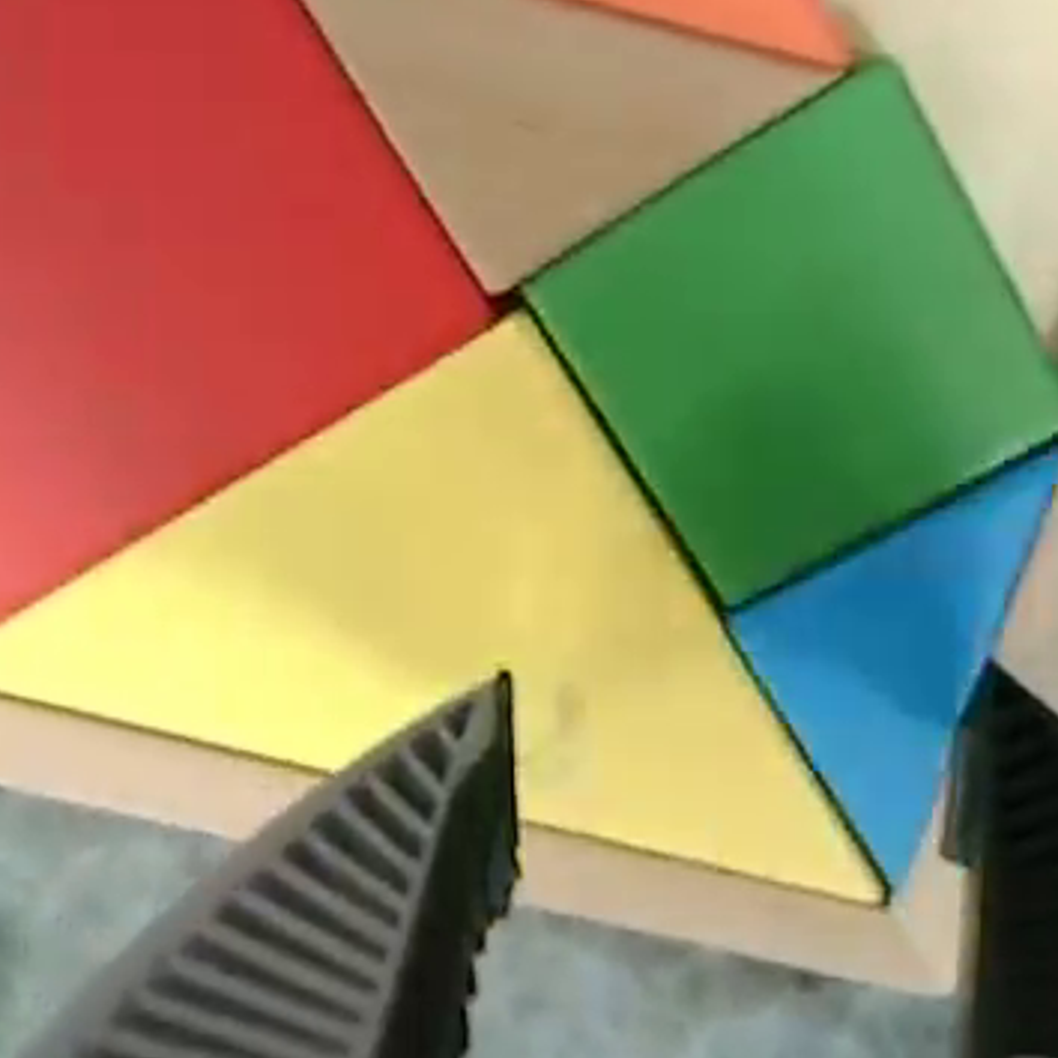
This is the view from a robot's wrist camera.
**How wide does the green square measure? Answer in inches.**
1.3 inches

